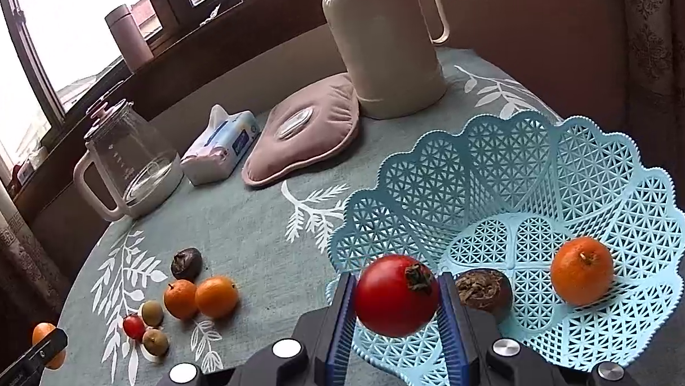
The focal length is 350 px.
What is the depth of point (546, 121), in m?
0.243
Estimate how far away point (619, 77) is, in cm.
74.9
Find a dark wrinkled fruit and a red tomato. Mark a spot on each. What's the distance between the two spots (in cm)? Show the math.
Dark wrinkled fruit: at (188, 261), depth ≈ 32.7 cm
Red tomato: at (395, 299), depth ≈ 10.3 cm
Offset in the image plane ≈ 22.7 cm
Depth offset = 32.7 - 10.3 = 22.4 cm
Straight-line distance = √(offset in the image plane² + depth offset²) = √(22.7² + 22.4²) = 31.9 cm
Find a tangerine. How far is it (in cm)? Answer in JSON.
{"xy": [583, 263], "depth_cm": 16.7}
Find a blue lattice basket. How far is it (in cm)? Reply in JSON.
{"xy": [496, 194], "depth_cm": 26.7}
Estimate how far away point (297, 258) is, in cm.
30.0
